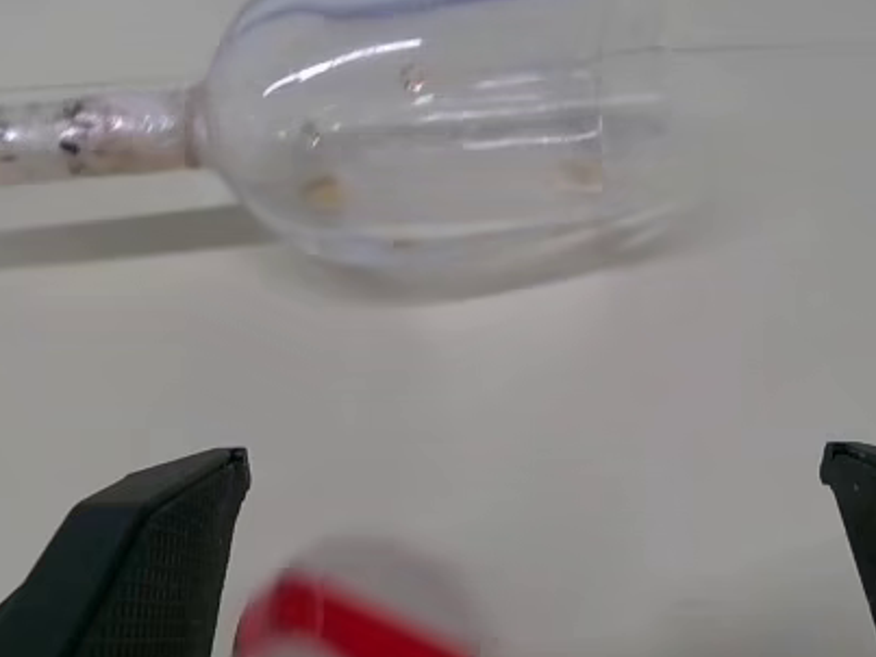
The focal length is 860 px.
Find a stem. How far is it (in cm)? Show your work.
Location: (98, 133)
Edge pixels: (32, 103), (39, 181)
Size in the image = √((39 − 32)² + (181 − 103)²) = 78 px
Physical size ≈ 1.8 cm
Depth = focal length × physical size / size in the image = 860 × 1.8 / 78 = 19.8 cm
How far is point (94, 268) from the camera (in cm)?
20.7
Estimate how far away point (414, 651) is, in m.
0.142
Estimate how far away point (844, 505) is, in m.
0.098
